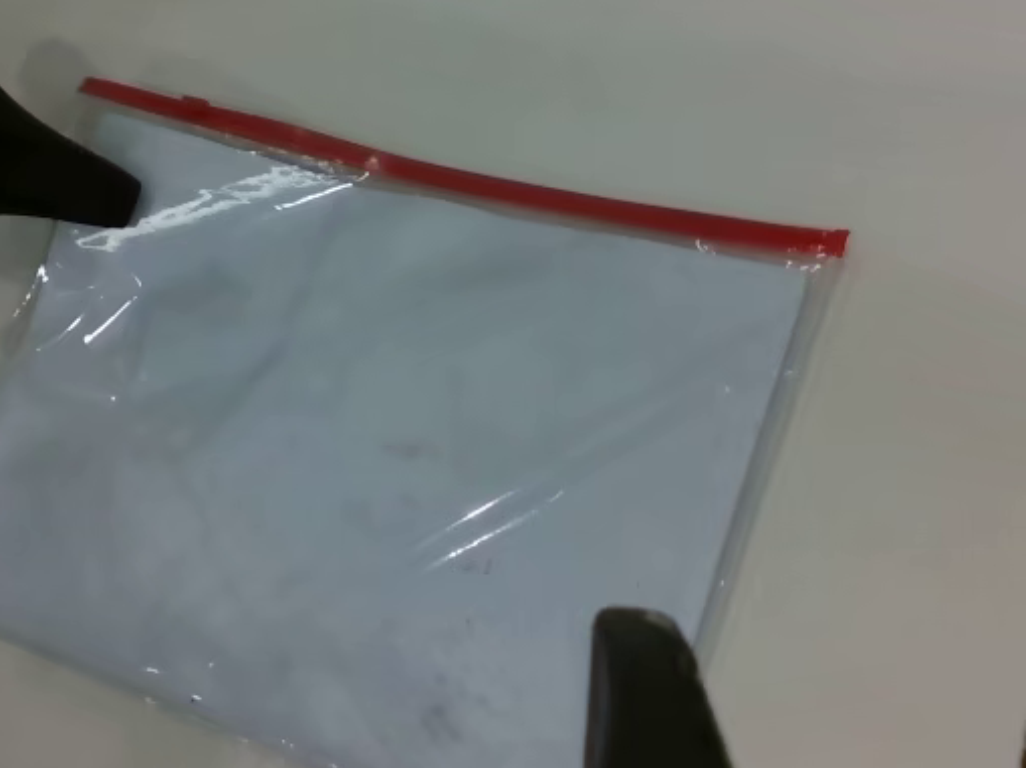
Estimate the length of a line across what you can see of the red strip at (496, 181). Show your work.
True size ≈ 31.1 cm
Opposite edges: (117, 104), (844, 252)
Apparent size = sqrt((844 - 117)^2 + (252 - 104)^2) = 742 px
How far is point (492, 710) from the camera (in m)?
0.397
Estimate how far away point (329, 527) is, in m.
0.441
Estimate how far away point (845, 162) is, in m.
0.437
